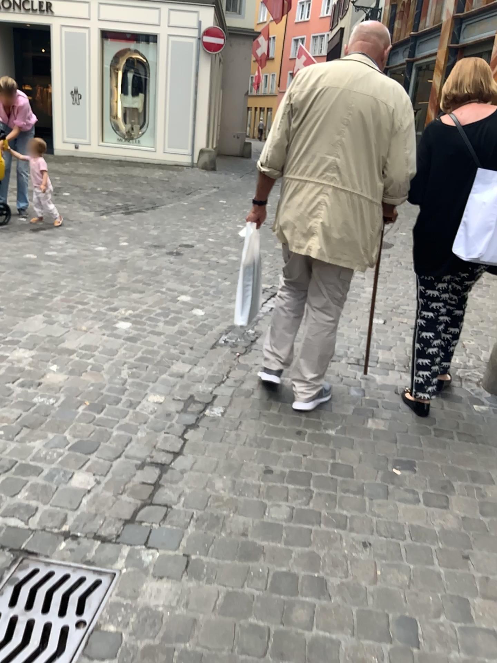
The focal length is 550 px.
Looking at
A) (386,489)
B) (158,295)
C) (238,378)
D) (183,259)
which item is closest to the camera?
(386,489)

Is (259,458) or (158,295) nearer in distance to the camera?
(259,458)

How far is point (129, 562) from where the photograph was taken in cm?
167

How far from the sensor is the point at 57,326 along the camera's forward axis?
3291mm

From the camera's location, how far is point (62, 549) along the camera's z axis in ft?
5.62

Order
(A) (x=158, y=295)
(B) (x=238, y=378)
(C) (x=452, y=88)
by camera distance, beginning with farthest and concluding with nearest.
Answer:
(A) (x=158, y=295) > (B) (x=238, y=378) > (C) (x=452, y=88)

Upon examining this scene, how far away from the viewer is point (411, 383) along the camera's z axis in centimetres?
257

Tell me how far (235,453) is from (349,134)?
133 centimetres

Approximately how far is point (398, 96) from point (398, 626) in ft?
6.03

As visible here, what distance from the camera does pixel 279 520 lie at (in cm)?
187

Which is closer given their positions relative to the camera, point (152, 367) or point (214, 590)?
point (214, 590)

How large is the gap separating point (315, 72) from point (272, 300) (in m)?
1.04

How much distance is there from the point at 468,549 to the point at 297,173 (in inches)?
58.7

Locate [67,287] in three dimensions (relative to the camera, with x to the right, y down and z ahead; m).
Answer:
(-1.29, -0.26, 3.96)

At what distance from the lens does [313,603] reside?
1.55 meters

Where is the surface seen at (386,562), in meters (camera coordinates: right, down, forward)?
(0.42, 0.73, 1.70)

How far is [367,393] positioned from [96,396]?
1.33 meters

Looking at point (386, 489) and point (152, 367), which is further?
point (152, 367)

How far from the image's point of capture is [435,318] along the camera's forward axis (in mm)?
2566

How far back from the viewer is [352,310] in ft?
11.7

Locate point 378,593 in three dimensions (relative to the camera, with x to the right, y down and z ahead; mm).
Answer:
(375, 773, 1590)

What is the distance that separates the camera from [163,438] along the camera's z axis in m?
2.32

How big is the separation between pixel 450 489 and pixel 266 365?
1.11m
